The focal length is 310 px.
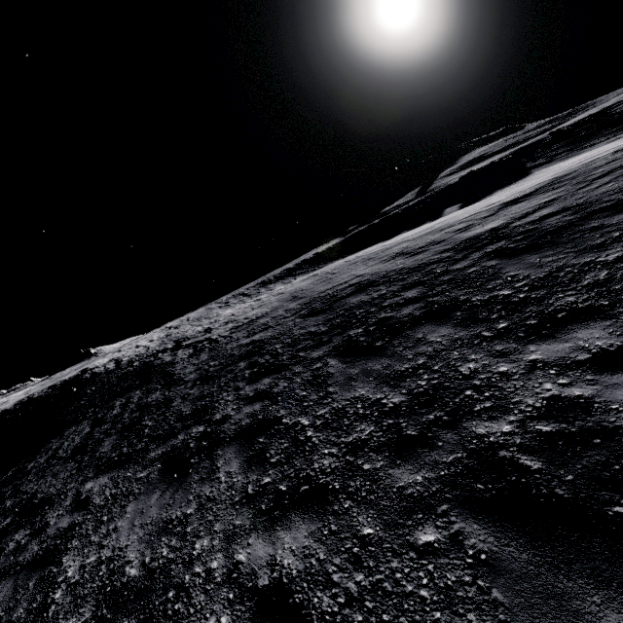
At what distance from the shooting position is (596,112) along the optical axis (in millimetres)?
28250

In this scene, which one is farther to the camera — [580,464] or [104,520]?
[104,520]

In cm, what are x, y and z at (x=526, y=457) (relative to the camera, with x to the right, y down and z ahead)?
(195, 132, 282)

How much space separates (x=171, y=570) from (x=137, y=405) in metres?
8.34

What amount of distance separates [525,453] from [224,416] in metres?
5.58

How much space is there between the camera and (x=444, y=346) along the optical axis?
500 centimetres

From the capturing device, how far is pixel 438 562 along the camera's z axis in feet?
8.14

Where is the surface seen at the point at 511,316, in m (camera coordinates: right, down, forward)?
(3.08, 0.08, 4.79)

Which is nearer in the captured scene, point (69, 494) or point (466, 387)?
point (466, 387)

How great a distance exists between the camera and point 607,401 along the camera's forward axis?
2.88 meters

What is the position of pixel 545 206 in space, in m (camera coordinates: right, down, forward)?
(6.32, -2.82, 8.41)

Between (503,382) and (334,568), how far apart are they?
2721 millimetres

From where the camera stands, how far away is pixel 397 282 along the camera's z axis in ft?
29.1

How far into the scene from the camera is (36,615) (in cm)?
421

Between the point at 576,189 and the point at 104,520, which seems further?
the point at 576,189

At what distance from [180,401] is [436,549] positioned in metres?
8.14

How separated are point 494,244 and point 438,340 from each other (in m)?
4.09

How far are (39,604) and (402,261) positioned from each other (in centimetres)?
1107

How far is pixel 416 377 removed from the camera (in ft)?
15.3

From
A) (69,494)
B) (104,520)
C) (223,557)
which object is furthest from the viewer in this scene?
(69,494)

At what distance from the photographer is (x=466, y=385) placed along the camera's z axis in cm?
398

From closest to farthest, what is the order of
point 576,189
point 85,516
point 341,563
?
point 341,563 < point 85,516 < point 576,189

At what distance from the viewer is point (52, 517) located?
21.4 ft
